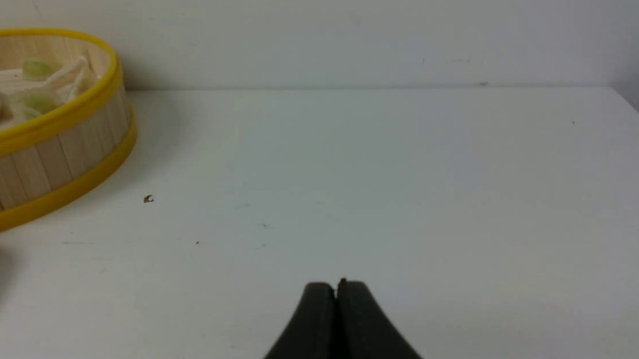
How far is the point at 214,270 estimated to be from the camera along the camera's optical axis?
0.34 metres

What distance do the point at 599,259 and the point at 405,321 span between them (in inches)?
5.37

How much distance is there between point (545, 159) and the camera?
0.42 meters

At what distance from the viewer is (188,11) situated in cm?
52.2

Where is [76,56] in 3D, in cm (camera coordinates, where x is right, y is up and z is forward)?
(-24.1, 12.2, 51.9)

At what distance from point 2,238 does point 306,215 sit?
219 millimetres

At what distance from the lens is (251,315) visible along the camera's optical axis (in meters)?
0.31

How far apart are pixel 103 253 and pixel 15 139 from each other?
10.1 cm

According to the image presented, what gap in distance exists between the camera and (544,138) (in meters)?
0.45

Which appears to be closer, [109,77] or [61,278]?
[61,278]

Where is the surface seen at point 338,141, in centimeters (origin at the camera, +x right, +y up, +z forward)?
(1.7, 3.4, 46.3)

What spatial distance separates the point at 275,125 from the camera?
0.49 metres

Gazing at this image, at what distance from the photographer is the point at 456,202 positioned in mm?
386

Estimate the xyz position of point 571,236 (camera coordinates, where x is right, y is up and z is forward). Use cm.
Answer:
(16.9, -3.8, 35.0)

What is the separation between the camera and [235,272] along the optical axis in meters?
0.34

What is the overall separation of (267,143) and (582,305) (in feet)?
0.92

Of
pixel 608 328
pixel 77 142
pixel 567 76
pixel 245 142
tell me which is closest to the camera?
pixel 608 328

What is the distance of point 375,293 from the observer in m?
0.32

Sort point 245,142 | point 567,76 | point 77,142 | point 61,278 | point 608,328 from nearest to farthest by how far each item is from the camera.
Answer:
point 608,328 → point 61,278 → point 77,142 → point 245,142 → point 567,76

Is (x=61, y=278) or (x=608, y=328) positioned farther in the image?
(x=61, y=278)

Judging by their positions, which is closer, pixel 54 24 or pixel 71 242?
pixel 71 242

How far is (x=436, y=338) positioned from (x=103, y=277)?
213 mm

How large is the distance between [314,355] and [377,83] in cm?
49.3
